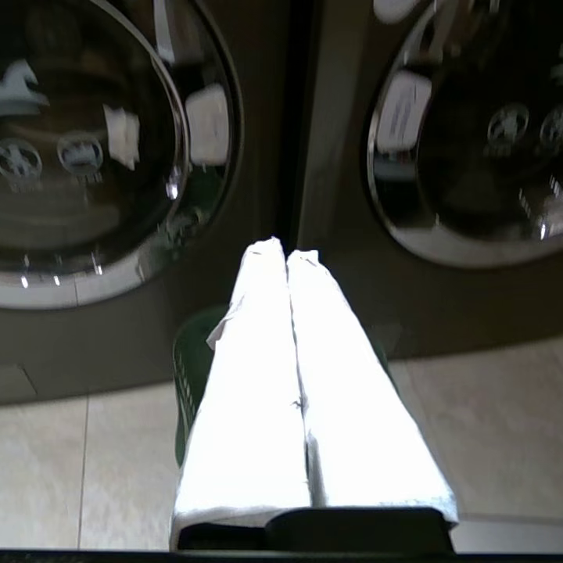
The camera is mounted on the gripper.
distance from the green laundry basket at (191, 350) to the peeling white sticker at (410, 92) is roughly 48.6cm
For the green laundry basket at (191, 350) versus the peeling white sticker at (410, 92), closer to the camera is the peeling white sticker.
The true length of the peeling white sticker at (410, 92), not its pixel size, is 10.0cm.
